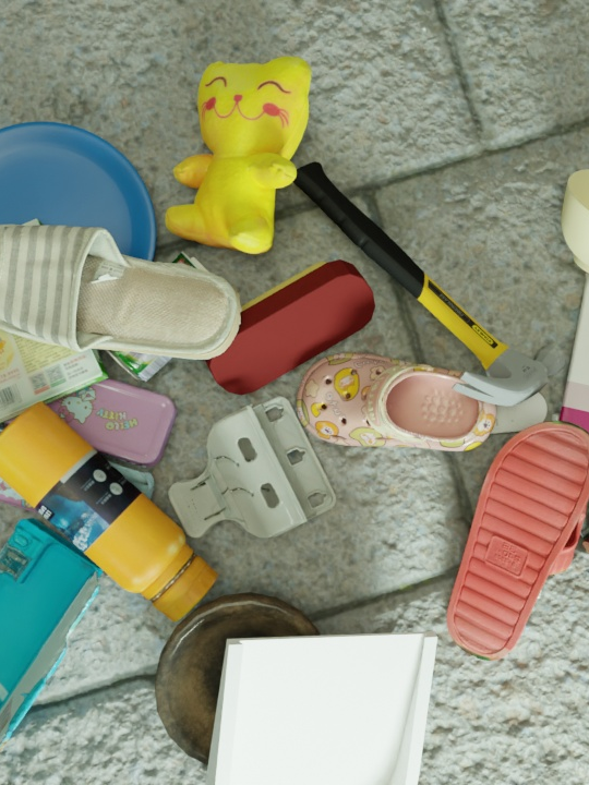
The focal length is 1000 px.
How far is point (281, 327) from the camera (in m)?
0.95
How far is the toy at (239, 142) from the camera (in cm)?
97.1
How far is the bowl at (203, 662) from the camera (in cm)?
94.0
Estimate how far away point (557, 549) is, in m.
0.99
